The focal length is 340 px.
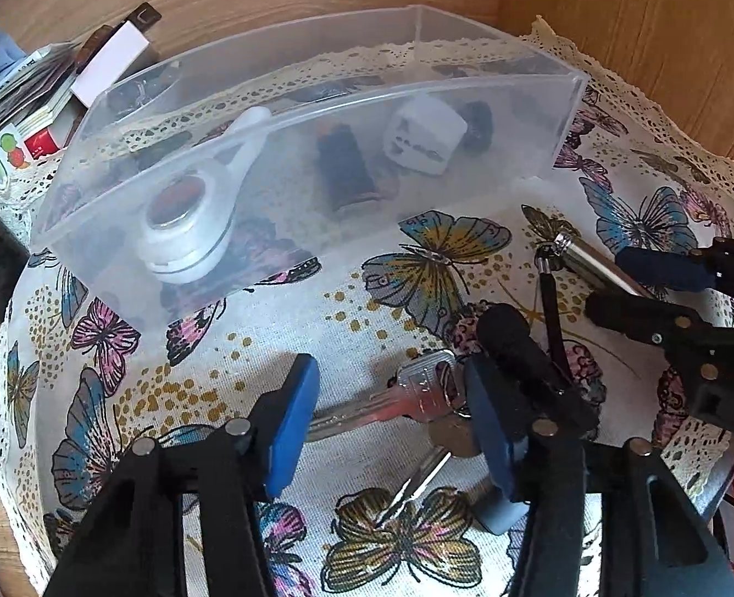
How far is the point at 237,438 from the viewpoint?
0.07 m

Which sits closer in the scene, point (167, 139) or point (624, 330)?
point (624, 330)

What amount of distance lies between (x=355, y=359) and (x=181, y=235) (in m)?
0.08

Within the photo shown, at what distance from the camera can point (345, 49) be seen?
0.23 meters

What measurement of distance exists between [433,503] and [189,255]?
0.12 meters

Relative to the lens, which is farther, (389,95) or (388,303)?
(388,303)

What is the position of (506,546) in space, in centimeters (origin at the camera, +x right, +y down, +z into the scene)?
(4.6, 8.8, 8.7)

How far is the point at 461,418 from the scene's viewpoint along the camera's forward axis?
110 millimetres

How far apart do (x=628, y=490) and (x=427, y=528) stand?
6.7 centimetres

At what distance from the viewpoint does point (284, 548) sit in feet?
0.29

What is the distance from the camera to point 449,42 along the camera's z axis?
192mm

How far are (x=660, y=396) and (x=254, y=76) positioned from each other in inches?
13.27

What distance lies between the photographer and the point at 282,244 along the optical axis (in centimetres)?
13.5

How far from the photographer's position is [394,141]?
115 mm

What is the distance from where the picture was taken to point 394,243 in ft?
0.50

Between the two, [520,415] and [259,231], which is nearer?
[520,415]

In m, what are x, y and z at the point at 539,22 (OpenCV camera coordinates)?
(0.194, -0.318, 0.253)

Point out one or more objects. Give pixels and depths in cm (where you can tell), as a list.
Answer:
- black cylinder fob (524,350): 10.8 cm
- clear plastic bin (551,120)
- silver metal tube (585,256): 13.7 cm
- dark lighter (345,169): 11.6 cm
